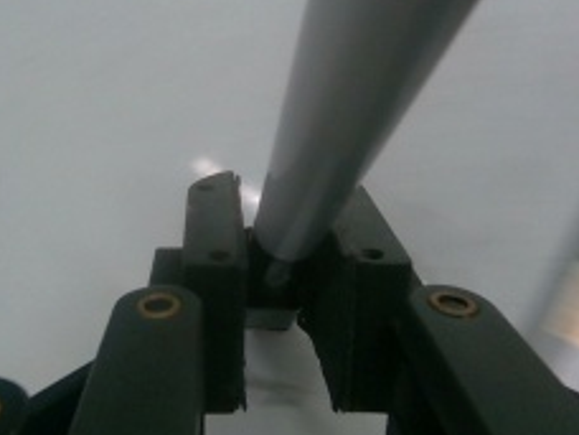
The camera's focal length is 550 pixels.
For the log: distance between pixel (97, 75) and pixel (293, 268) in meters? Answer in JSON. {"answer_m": 0.095}
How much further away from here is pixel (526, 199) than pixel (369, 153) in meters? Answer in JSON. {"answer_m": 0.052}
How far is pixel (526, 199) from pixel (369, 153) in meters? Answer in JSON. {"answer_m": 0.064}
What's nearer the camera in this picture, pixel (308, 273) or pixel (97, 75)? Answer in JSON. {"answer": "pixel (308, 273)"}
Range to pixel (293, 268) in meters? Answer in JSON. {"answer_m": 0.093}
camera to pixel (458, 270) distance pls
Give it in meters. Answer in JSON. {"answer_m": 0.113}
